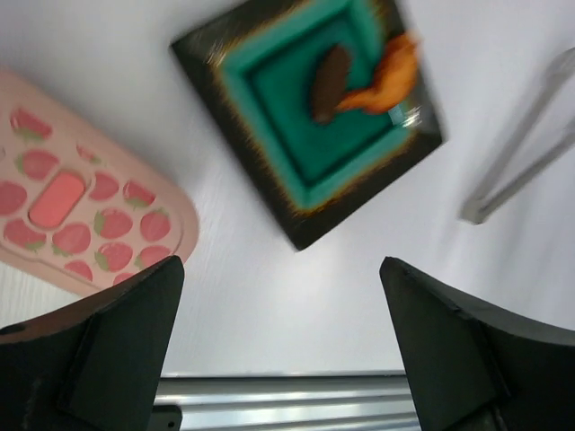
<question>How far is the spotted pink lid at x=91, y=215 displaced sideways from the gripper fingers?</question>
<answer>I'd say 136 millimeters to the left.</answer>
<question>what's the forward distance to the spotted pink lid from the fingertips along the gripper's axis</question>
<answer>That'd be 75 millimeters.</answer>
